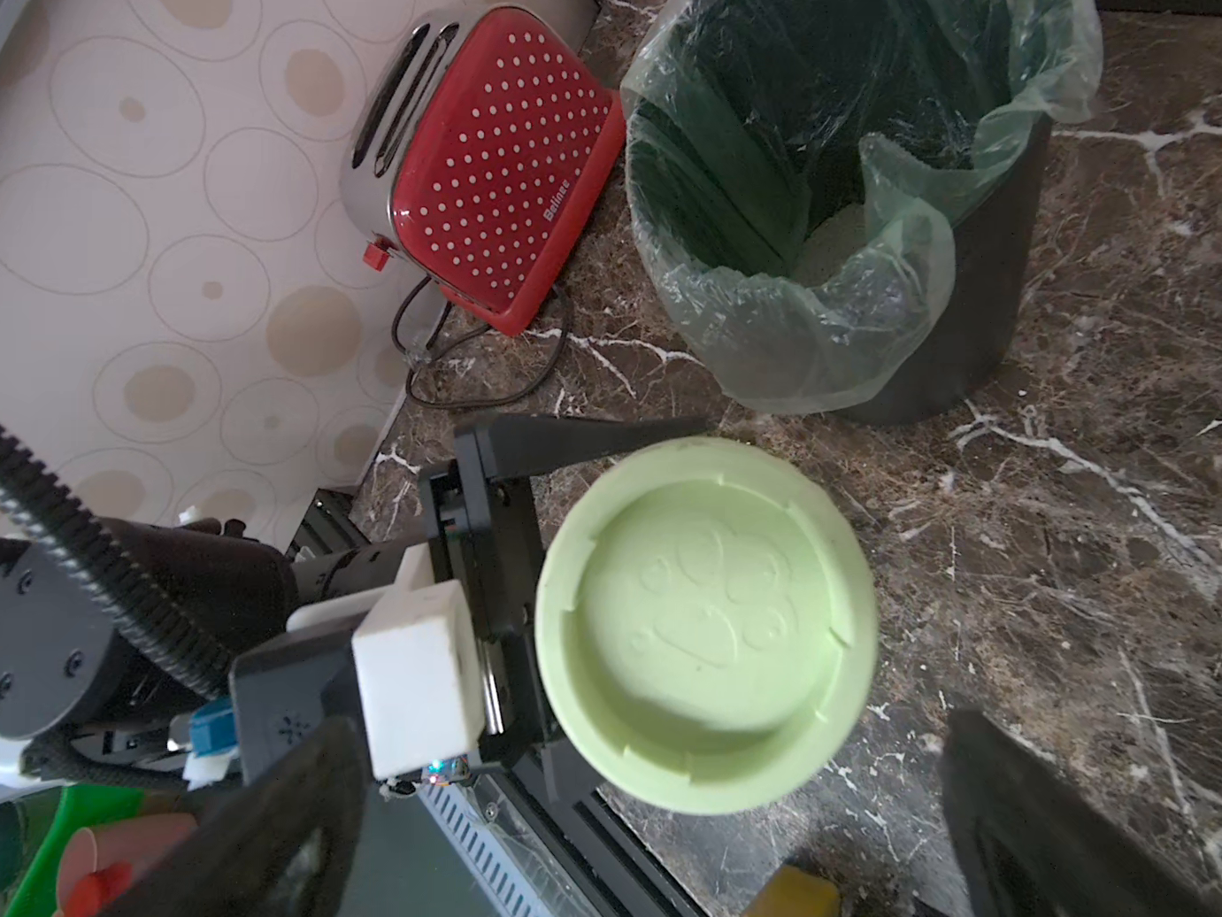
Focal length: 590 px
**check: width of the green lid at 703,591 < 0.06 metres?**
No.

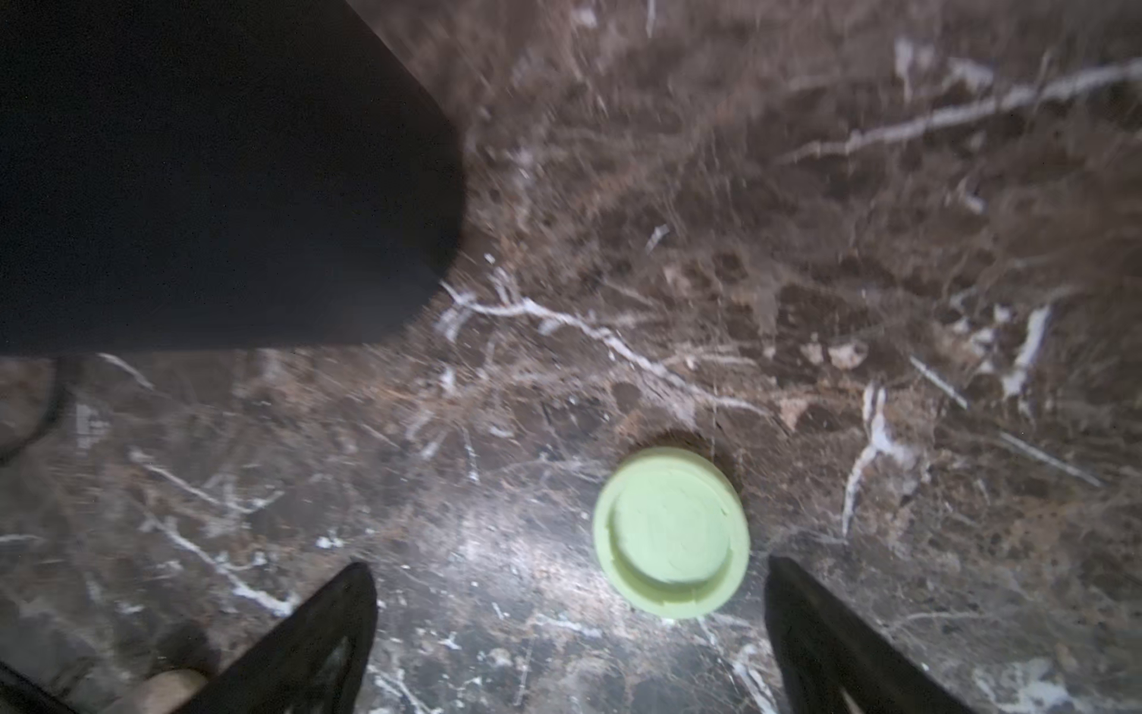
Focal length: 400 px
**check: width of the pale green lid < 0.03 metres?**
No.

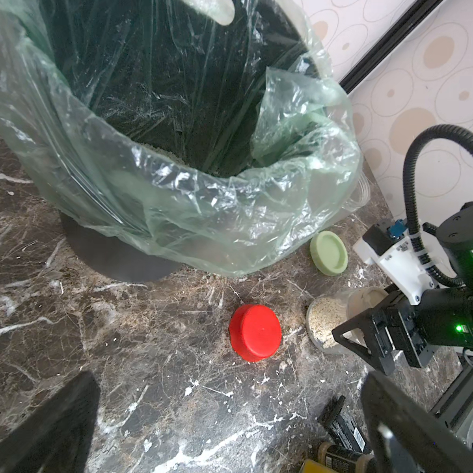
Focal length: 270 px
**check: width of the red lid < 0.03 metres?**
No.

